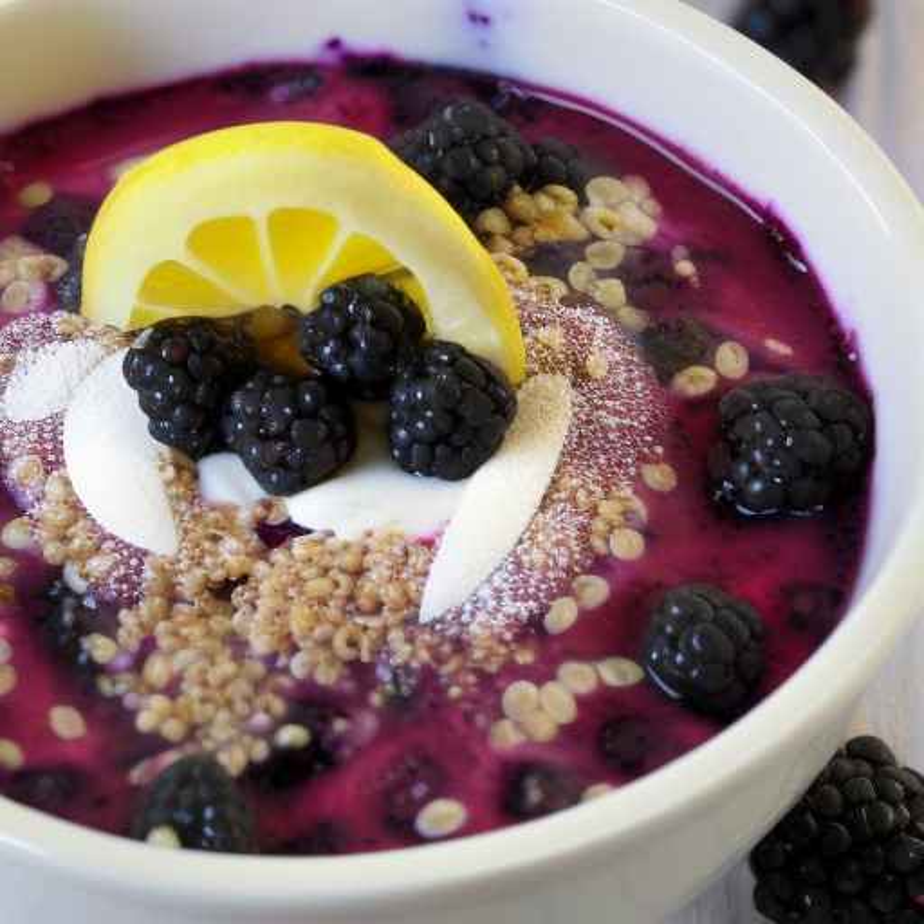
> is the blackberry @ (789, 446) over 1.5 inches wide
no
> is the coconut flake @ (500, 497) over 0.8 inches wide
no
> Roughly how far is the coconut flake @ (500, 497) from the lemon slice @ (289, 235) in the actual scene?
Somewhere around 1.8 inches.
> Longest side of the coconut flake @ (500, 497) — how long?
close to 1.5 inches
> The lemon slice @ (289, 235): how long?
I'd say 2.1 inches.
